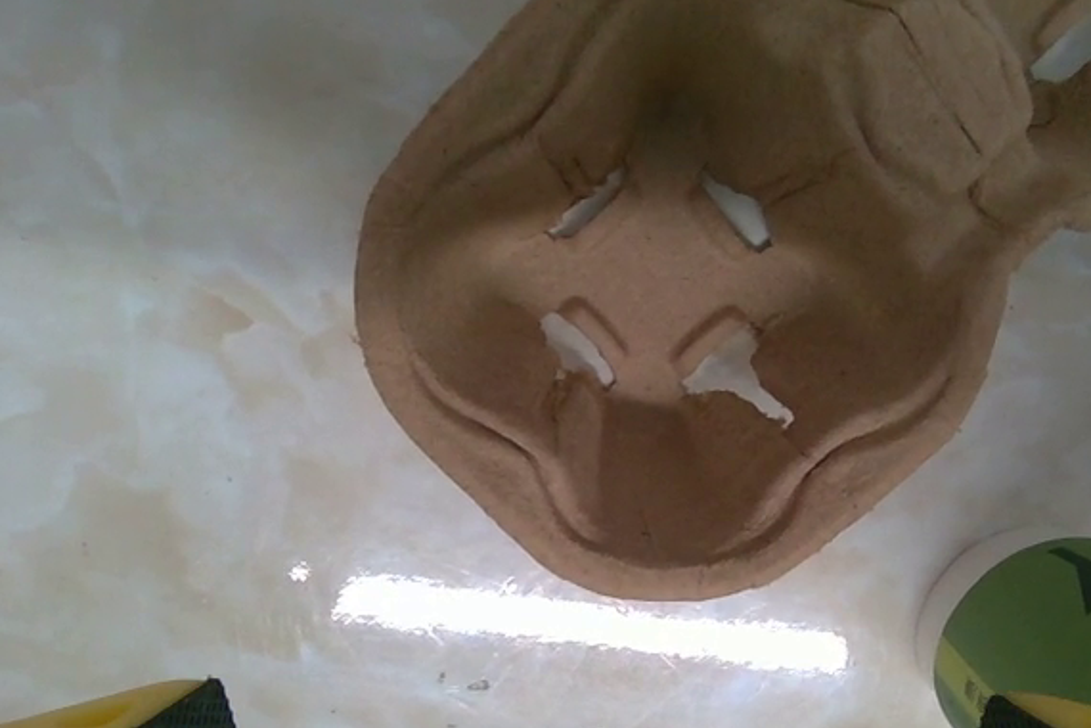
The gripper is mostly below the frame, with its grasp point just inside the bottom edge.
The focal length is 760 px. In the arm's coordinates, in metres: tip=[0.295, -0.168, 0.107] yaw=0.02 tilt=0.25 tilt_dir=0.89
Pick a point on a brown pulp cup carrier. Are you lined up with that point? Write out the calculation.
Brown pulp cup carrier: at (887, 127)
Where the gripper would land: (561, 561)
Offset right in the picture: about 0.055 m
Offset up in the picture: about 0.077 m
Picture right, in the arm's axes = (cos(yaw), sin(yaw)) = (cos(0.02), sin(0.02)) = (1.000, 0.020)
Picture up, in the arm's axes = (-sin(yaw), cos(yaw)) = (-0.020, 1.000)
Move = offset right * picture right + offset up * picture up = 0.055 * (1.000, 0.020) + 0.077 * (-0.020, 1.000) = (0.053, 0.078) m
Goal = tip + move = (0.295, -0.168) + (0.053, 0.078) = (0.348, -0.090) m
Distance to move = sqrt(0.053^2 + 0.078^2) = 0.094 m
Lined up (within 0.02 m)? 0.094 >= 0.02, so no
